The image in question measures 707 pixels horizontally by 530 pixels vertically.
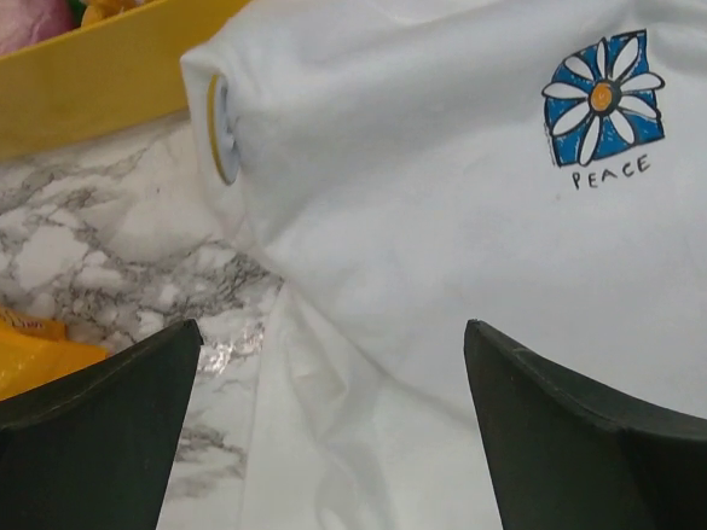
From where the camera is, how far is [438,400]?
11.69 inches

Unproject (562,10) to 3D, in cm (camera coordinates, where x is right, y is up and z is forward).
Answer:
(11.6, 14.2, 26.4)

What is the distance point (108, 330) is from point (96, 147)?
0.436ft

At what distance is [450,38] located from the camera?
0.812 feet

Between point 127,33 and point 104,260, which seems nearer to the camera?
point 127,33

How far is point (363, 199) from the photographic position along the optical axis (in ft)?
0.900

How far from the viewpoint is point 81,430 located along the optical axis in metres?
0.084

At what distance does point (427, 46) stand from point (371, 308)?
6.15 inches

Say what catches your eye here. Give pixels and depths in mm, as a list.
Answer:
- brooch (220, 129): 204 mm

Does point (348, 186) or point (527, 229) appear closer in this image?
point (348, 186)

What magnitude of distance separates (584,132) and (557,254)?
0.261 feet

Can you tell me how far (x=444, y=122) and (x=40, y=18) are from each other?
22.2 centimetres

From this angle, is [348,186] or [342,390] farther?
[342,390]

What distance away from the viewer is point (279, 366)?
0.312 m

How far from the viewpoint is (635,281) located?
29.1cm

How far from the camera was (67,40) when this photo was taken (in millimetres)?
221

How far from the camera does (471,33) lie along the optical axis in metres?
0.252

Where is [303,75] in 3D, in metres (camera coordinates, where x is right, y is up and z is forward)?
(-0.022, 0.085, 0.212)
